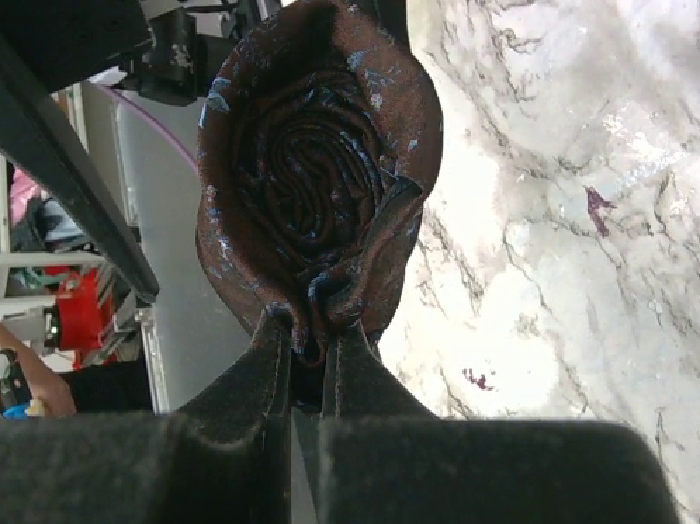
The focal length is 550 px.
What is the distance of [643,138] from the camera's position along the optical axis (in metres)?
0.268

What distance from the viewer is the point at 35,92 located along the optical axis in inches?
5.16

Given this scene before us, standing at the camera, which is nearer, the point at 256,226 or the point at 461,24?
the point at 256,226

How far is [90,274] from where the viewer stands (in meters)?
1.169

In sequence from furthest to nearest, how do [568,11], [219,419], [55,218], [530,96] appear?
[55,218] → [530,96] → [568,11] → [219,419]

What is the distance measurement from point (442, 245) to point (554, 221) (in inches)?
3.46

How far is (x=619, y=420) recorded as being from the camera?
0.285 metres

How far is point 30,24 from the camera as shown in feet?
0.478

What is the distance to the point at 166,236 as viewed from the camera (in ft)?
2.732

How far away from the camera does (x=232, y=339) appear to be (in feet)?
2.159

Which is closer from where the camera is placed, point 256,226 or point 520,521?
point 520,521

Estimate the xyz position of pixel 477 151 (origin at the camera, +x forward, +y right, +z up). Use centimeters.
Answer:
(35.0, 8.1, 7.1)

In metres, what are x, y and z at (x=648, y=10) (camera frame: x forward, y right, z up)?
(0.261, 0.144, 0.121)

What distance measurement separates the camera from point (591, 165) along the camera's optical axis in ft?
0.950

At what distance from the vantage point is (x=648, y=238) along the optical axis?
0.268 m

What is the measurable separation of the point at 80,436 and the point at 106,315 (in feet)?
3.704

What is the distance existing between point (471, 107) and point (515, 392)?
0.591 feet

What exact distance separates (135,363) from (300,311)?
3.719 ft

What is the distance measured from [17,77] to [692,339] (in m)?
0.280

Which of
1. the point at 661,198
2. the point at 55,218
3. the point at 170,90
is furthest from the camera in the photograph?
the point at 55,218

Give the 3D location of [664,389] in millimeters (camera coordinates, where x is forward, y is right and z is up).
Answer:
(266, 151, -61)

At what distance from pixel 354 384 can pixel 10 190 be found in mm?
2325

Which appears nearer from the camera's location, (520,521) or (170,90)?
(520,521)
